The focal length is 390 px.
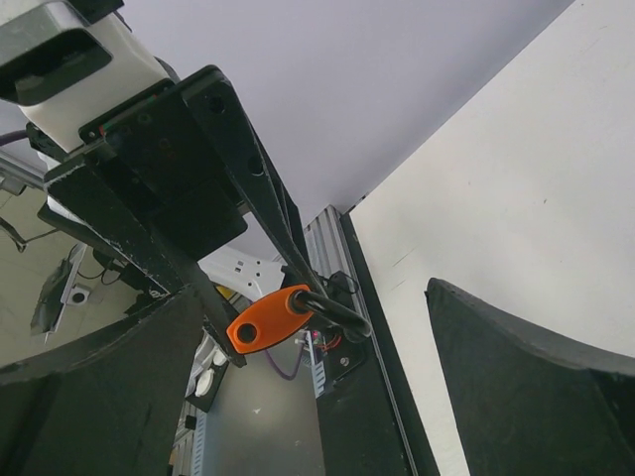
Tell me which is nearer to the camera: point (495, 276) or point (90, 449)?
point (90, 449)

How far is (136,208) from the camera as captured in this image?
187mm

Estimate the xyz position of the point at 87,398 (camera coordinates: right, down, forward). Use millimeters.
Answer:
(-45, 30, 75)

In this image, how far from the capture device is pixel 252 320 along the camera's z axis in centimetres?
17.1

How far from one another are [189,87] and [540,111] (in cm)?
55.4

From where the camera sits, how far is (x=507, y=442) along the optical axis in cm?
8.8

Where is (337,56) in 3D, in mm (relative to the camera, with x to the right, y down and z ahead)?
(34, -335, 689)

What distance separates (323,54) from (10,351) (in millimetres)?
2466

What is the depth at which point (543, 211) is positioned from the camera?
47.5 cm

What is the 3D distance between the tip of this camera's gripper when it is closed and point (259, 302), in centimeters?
3.7

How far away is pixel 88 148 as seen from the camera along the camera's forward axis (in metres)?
0.173

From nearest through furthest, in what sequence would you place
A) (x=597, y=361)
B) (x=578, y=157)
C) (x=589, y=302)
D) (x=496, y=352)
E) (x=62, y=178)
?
1. (x=597, y=361)
2. (x=496, y=352)
3. (x=62, y=178)
4. (x=589, y=302)
5. (x=578, y=157)

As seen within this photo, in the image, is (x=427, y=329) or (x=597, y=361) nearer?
(x=597, y=361)

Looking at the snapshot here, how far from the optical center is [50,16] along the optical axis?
0.128m

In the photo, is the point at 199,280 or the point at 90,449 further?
the point at 199,280

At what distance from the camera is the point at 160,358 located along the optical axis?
10.8 cm

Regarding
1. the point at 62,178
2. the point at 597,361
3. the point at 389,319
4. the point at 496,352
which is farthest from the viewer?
the point at 389,319

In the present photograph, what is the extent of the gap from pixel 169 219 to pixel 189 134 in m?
0.051

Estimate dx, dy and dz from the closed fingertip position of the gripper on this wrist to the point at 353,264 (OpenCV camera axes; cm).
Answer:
(6.6, 2.1, 56.8)

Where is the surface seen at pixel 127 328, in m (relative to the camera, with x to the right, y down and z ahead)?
(-0.048, 0.022, 0.097)

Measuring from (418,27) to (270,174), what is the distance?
24.55 inches

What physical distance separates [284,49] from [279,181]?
54.8 cm

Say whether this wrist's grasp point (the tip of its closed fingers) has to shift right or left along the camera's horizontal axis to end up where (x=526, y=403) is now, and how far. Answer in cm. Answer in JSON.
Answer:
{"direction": "right", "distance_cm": 4.4}

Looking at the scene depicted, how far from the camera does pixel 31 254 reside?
251.8 centimetres

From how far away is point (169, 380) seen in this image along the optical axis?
0.373 ft

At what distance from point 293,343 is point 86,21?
656mm

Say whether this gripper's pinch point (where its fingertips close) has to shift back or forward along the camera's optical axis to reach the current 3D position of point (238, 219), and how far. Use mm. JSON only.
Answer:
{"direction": "forward", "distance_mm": 85}
